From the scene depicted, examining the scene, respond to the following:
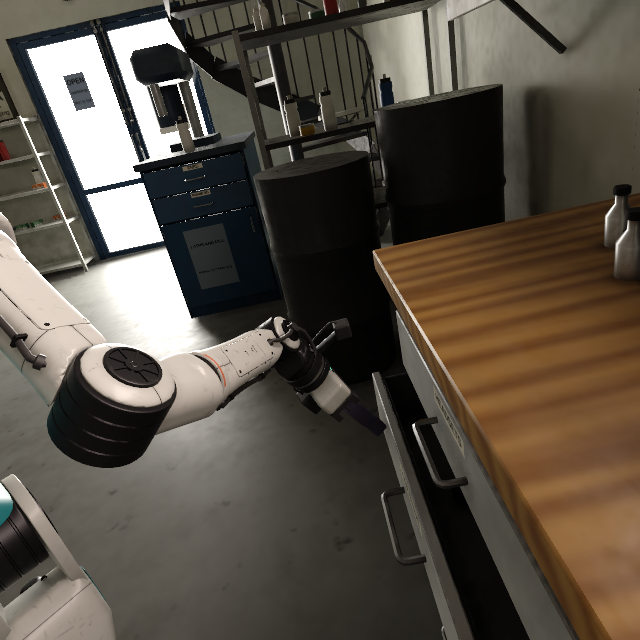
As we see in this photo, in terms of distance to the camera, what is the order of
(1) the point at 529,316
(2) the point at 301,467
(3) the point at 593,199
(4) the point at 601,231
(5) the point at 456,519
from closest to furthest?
(1) the point at 529,316
(5) the point at 456,519
(4) the point at 601,231
(3) the point at 593,199
(2) the point at 301,467

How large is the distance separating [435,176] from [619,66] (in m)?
0.63

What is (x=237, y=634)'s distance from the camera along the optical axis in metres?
1.22

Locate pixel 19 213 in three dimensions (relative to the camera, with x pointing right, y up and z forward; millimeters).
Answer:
(-3243, 1149, 5053)

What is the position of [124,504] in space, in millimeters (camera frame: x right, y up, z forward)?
(-725, -684, 1736)

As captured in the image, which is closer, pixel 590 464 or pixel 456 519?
pixel 590 464

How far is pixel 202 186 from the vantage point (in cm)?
284.9

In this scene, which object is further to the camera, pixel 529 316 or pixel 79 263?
pixel 79 263

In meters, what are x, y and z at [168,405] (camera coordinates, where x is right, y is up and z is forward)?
(-0.127, -0.072, 0.392)

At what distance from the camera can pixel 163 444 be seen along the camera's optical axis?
201.7 centimetres

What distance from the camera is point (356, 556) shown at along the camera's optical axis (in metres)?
1.36

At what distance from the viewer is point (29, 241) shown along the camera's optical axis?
17.015 ft

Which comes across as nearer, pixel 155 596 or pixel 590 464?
pixel 590 464

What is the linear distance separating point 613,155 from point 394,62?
8.963 ft

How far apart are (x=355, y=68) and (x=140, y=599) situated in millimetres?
4798

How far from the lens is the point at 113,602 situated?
137.9 cm

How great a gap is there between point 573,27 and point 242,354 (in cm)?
153.2

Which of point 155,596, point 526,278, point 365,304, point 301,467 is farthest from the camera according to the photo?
point 365,304

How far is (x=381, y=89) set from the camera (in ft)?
7.87

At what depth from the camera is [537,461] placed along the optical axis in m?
0.36

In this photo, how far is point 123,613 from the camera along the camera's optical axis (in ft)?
4.40

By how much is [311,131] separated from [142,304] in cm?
204.2

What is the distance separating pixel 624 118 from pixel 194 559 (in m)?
1.79
